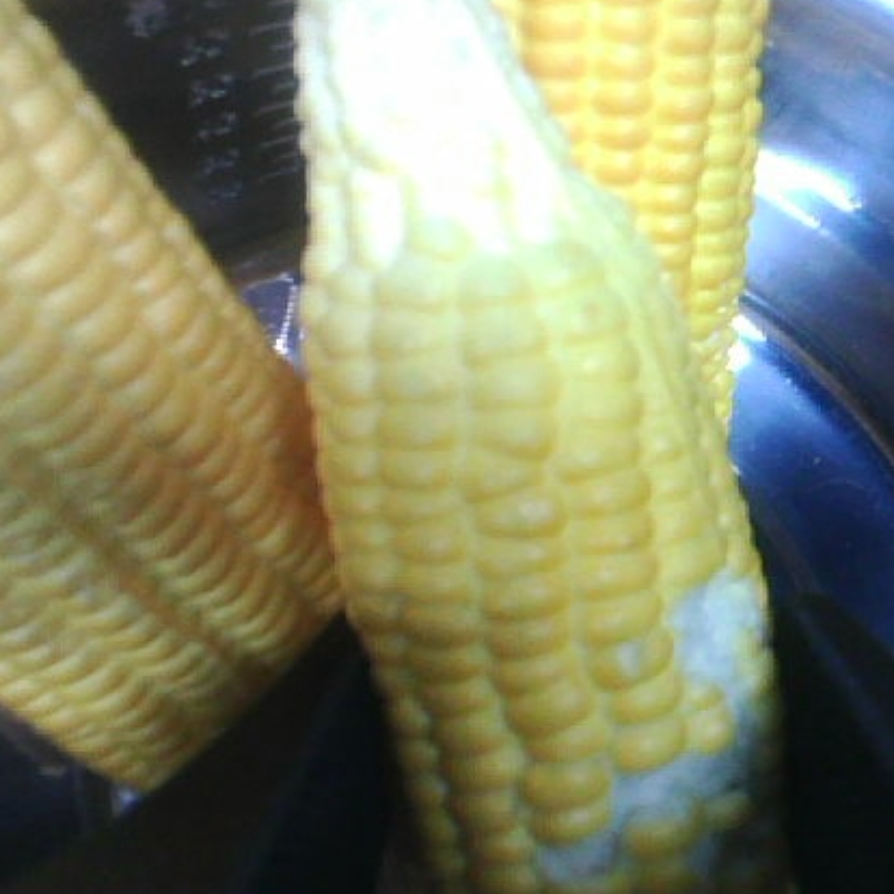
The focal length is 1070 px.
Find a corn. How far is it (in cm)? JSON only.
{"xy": [549, 564], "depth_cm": 9.0}
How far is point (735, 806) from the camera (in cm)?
9.6
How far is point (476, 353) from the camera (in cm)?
8.8
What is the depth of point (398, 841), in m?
0.108
